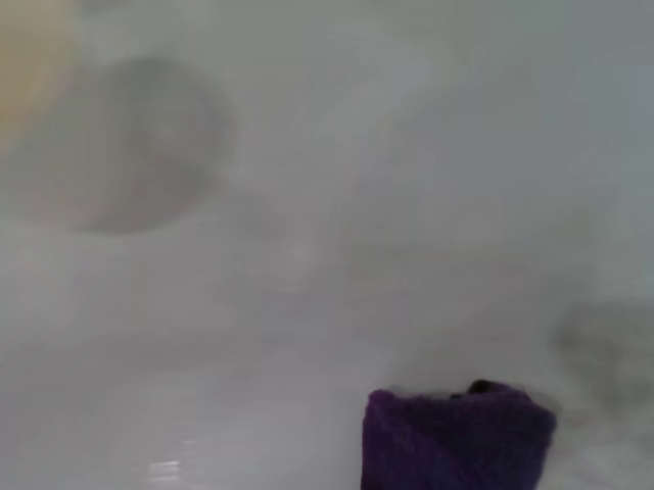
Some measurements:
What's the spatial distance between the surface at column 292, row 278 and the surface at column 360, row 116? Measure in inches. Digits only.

3.5

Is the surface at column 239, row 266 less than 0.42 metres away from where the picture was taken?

yes

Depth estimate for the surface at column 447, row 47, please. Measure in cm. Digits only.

32.0

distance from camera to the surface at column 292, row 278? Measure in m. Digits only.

0.297

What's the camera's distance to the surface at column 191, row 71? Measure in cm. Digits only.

32.1

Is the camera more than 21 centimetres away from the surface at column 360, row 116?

yes

